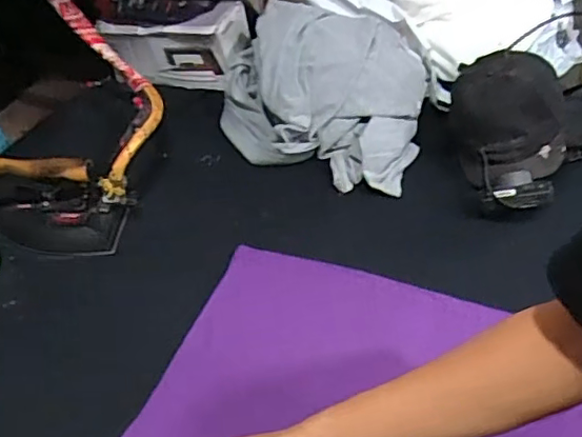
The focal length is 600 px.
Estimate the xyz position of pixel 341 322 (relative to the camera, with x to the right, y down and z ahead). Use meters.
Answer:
(0.064, 0.132, 0.746)

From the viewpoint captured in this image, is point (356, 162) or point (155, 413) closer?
point (155, 413)

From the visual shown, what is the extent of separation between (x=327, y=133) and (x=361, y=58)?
125mm

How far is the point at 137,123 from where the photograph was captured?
0.868m

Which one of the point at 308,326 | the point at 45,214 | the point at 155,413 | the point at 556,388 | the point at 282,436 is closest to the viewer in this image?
the point at 556,388

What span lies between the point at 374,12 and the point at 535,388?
0.752 meters

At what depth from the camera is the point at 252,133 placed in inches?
39.64

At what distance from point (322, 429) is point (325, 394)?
17.5 cm

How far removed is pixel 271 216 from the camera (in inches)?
36.04

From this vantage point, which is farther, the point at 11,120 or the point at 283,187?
the point at 11,120

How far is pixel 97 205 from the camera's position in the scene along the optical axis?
88.8cm

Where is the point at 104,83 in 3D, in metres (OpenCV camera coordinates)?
(-0.334, -0.241, 1.152)

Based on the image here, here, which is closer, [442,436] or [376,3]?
[442,436]

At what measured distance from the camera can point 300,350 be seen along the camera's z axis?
729 mm

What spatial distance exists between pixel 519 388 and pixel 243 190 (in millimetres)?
573

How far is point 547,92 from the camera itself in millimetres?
872

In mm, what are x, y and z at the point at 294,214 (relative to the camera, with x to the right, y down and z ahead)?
(6, -5, 911)

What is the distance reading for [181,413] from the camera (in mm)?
675

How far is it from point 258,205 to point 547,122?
0.446 m

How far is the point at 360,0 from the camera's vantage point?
1044mm

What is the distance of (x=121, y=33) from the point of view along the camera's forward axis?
3.489 feet

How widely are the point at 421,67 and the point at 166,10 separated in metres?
0.446

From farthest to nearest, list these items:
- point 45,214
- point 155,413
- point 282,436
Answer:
1. point 45,214
2. point 155,413
3. point 282,436
